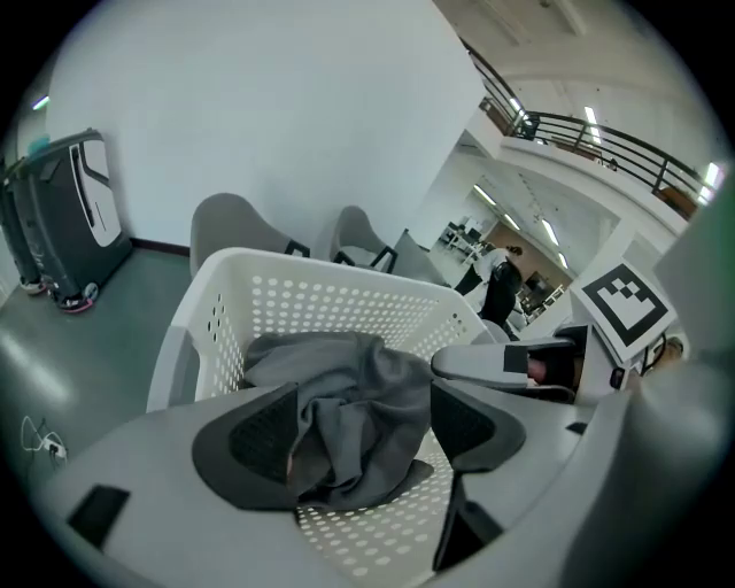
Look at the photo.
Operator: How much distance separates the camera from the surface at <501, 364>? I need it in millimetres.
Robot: Around 100mm
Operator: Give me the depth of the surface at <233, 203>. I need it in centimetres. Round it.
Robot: Around 53cm
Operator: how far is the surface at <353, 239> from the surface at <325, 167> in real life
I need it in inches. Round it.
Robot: Around 20in
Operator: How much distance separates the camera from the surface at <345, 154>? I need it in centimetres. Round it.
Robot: Around 88cm
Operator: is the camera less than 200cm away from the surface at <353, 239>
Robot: Yes
